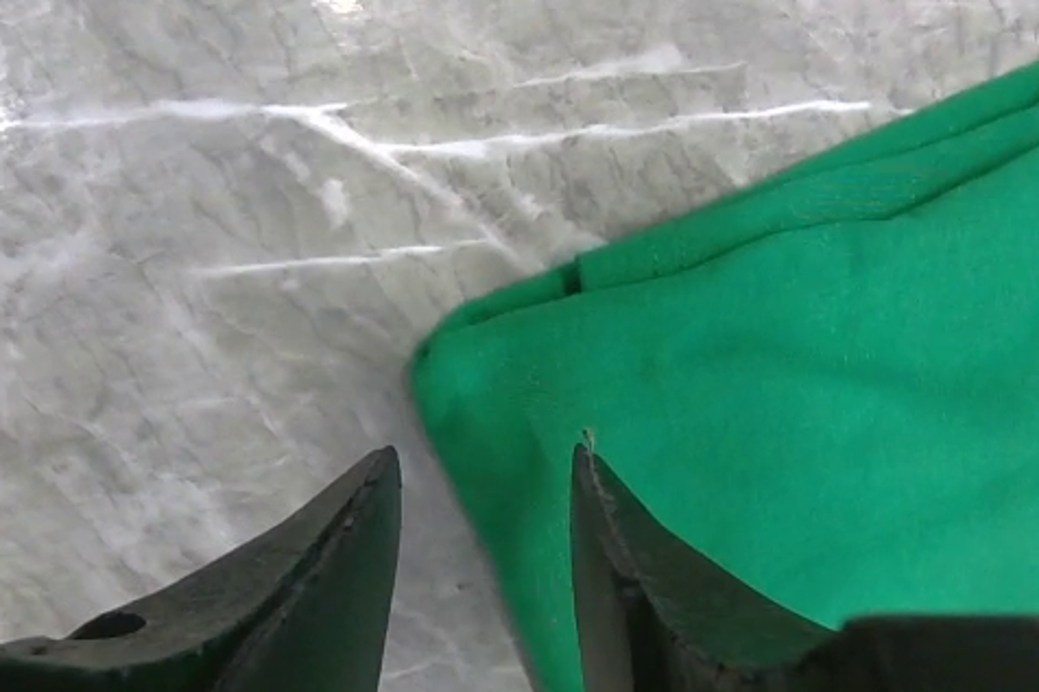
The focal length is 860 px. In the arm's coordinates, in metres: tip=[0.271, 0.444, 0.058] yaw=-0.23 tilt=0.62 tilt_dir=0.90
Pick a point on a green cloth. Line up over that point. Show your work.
Green cloth: at (891, 378)
Going straight down, the gripper lands at: (443, 407)
Gap right in the picture ≈ 0.101 m
Gap up in the picture ≈ 0.000 m
Picture right, in the arm's axes = (cos(yaw), sin(yaw)) = (cos(-0.23), sin(-0.23)) = (0.974, -0.228)
Picture up, in the arm's axes = (-sin(yaw), cos(yaw)) = (0.228, 0.974)
Move = gap right * picture right + gap up * picture up = 0.101 * (0.974, -0.228) + 0.000 * (0.228, 0.974) = (0.098, -0.023) m
New position = tip + move = (0.271, 0.444) + (0.098, -0.023) = (0.369, 0.421) m
Length of the move = sqrt(0.098^2 + (-0.023)^2) = 0.101 m
Lined up to begin with (within 0.02 m)? 0.101 >= 0.02, so no
